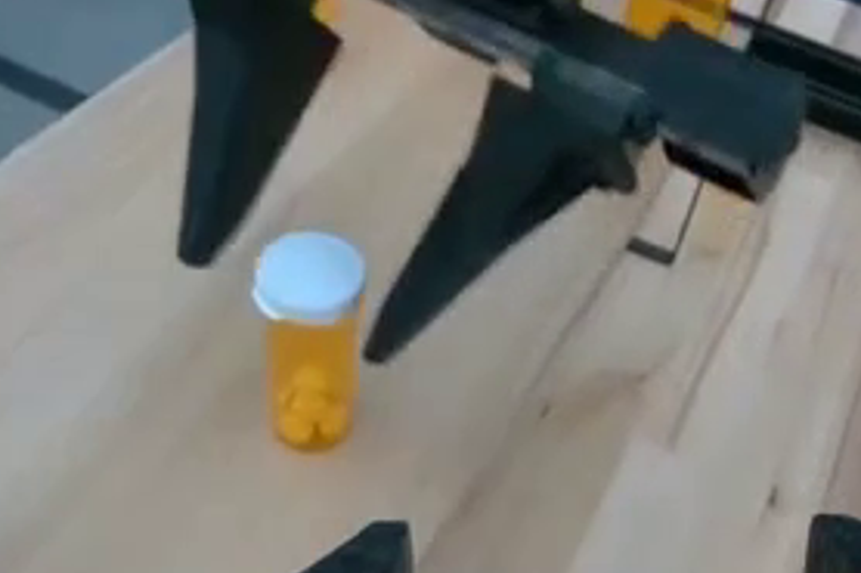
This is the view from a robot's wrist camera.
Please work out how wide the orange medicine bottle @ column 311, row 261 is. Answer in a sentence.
Width-wise, the orange medicine bottle @ column 311, row 261 comes in at 2.1 centimetres.

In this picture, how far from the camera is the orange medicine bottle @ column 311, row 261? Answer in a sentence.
From the viewpoint of this photo, the orange medicine bottle @ column 311, row 261 is 24.2 centimetres away.

